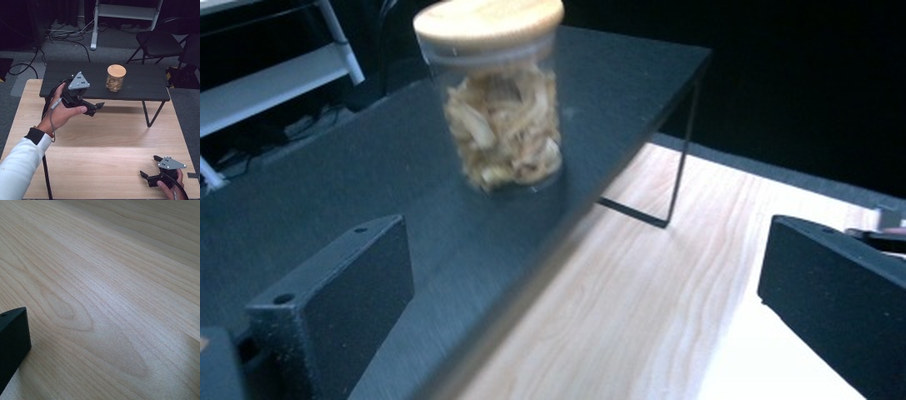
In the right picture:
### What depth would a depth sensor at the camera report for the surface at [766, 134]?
1258 mm

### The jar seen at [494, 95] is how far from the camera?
186 mm

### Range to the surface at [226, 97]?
1608 mm

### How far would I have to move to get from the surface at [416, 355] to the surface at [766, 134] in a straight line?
1401 mm

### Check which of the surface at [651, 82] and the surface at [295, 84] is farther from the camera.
The surface at [295, 84]

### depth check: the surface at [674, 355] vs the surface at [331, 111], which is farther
The surface at [331, 111]

